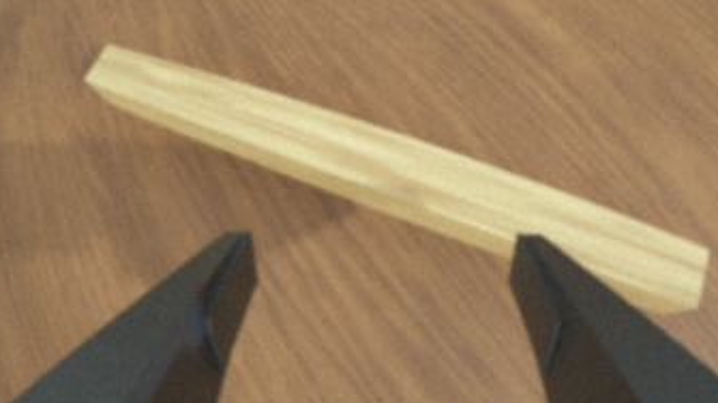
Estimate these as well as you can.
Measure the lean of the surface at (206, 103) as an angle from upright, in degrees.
90

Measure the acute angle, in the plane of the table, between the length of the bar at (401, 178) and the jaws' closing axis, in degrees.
23

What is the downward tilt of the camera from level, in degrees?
70

